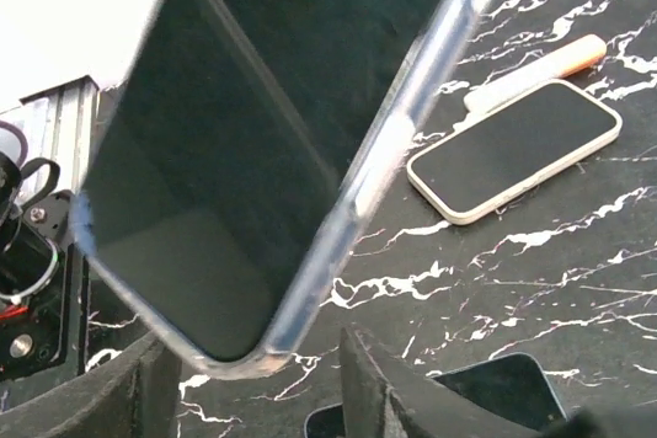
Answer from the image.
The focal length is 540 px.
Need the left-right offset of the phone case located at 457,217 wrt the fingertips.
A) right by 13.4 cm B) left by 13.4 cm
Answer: A) right by 13.4 cm
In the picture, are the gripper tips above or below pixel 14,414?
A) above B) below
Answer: A) above
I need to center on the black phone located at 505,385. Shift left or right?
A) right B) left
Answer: A) right
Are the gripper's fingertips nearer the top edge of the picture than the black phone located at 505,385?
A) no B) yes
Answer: B) yes
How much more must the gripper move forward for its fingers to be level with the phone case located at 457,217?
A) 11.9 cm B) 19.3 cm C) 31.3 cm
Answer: B) 19.3 cm
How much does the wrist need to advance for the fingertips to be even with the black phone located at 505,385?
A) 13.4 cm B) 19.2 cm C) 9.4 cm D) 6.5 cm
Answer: D) 6.5 cm
